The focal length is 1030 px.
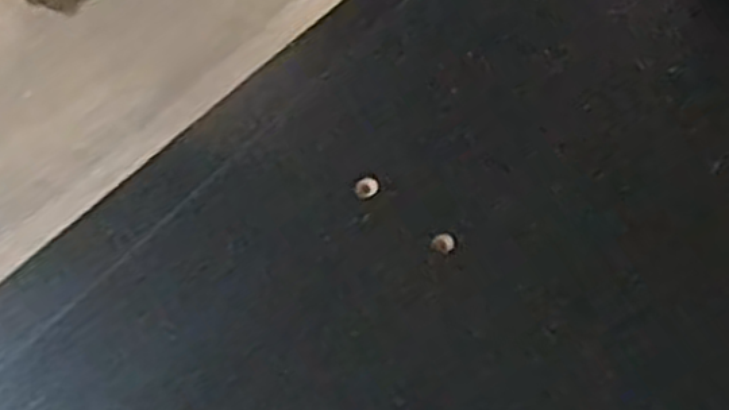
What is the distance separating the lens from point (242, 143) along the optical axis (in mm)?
429

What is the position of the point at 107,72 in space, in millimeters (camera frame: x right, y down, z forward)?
(-161, -83, 636)

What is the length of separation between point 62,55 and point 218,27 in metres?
0.100

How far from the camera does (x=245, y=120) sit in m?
0.432

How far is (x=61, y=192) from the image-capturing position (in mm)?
588

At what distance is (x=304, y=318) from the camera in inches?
16.67

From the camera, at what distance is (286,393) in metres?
0.411

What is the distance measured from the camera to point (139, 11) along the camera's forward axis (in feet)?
2.179

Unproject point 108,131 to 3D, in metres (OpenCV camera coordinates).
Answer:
(-0.154, -0.044, 0.613)

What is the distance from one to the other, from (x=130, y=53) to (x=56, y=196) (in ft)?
0.364

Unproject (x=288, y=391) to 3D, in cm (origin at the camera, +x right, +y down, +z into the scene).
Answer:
(-3.0, 7.2, 41.1)

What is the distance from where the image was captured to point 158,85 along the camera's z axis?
0.632m

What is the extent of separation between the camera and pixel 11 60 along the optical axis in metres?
0.627

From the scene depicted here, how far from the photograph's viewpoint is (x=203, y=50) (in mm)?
647
